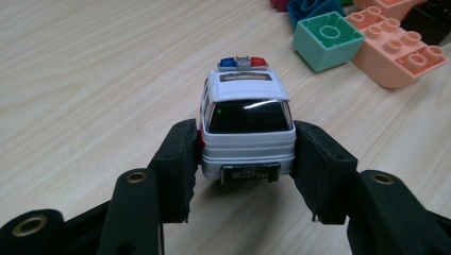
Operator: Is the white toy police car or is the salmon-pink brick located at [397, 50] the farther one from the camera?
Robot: Out of the white toy police car and the salmon-pink brick located at [397, 50], the one further from the camera is the salmon-pink brick.
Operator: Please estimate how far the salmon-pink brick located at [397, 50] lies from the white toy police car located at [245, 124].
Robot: The distance from the salmon-pink brick located at [397, 50] to the white toy police car is 12.7 centimeters.
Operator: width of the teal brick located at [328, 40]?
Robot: The teal brick located at [328, 40] has a width of 4.2 centimeters.
